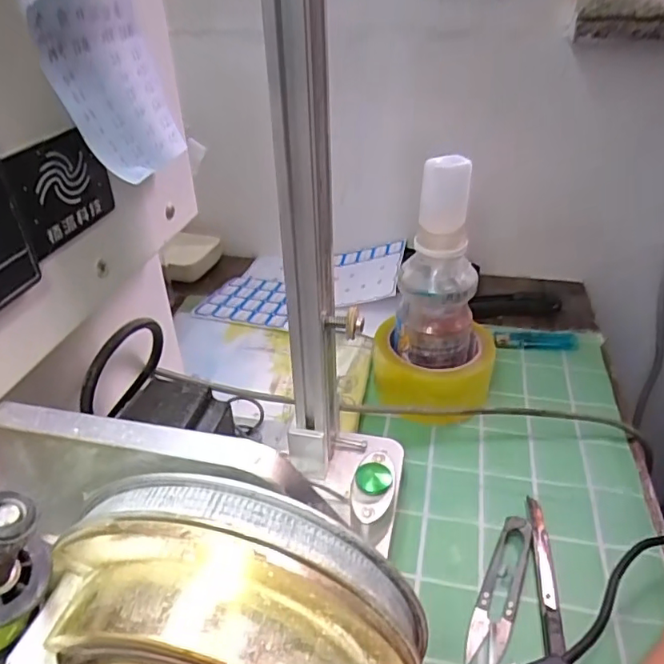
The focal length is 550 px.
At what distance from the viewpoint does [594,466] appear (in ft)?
1.36

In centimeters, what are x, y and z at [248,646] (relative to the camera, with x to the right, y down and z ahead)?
(-2.0, 7.6, 13.3)

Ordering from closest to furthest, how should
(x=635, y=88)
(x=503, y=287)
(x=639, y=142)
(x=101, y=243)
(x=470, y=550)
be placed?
(x=101, y=243) < (x=470, y=550) < (x=635, y=88) < (x=639, y=142) < (x=503, y=287)

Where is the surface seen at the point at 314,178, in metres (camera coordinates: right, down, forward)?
(-0.009, -0.081, 0.291)

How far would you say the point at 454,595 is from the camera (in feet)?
1.12

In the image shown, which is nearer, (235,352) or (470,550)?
(470,550)

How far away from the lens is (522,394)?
0.49 metres

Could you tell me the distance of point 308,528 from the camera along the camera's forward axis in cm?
15.1

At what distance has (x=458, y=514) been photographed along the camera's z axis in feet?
1.27

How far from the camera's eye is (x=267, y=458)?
161mm

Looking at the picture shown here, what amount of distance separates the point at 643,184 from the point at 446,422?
33.7cm

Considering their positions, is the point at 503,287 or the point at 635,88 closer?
the point at 635,88

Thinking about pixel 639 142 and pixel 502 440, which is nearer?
pixel 502 440

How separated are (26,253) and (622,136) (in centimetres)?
52.0

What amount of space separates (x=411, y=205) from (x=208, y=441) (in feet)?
2.00

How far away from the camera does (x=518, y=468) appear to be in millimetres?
419

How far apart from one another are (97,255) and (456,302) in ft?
0.87

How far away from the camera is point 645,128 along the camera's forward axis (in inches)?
20.13

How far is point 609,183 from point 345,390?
1.134ft

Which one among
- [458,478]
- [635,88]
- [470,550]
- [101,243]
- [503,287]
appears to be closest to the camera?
[101,243]

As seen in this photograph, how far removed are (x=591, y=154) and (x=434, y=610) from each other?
1.417 ft

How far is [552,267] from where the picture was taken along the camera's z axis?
63.8 centimetres

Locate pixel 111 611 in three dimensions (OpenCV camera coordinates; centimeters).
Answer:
(-5.6, 7.1, 14.0)
